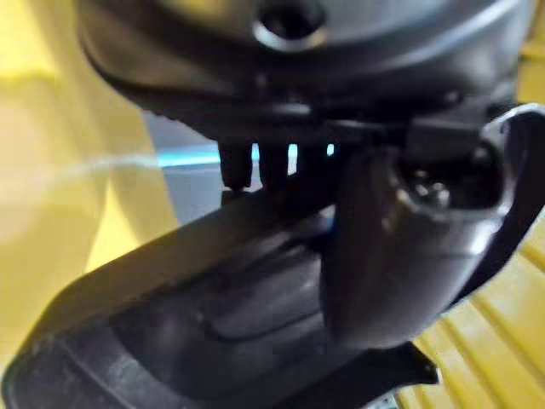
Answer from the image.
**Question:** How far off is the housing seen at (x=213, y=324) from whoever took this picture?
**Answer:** 122 mm

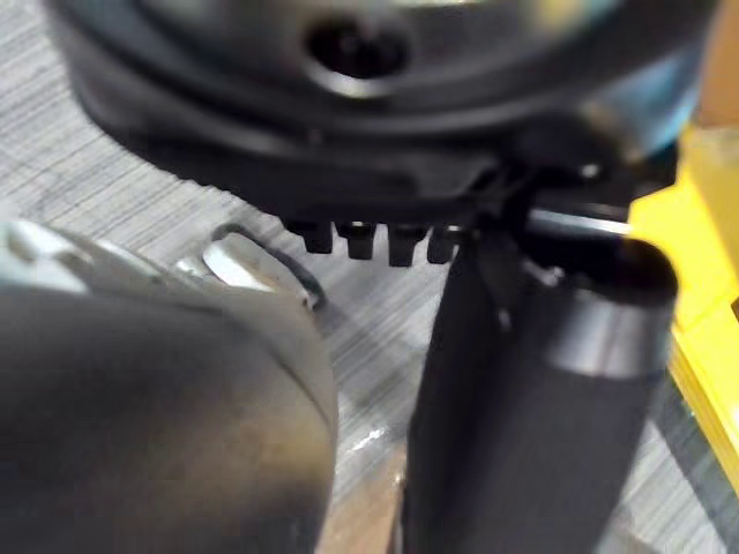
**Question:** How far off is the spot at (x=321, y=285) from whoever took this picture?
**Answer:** 625 mm

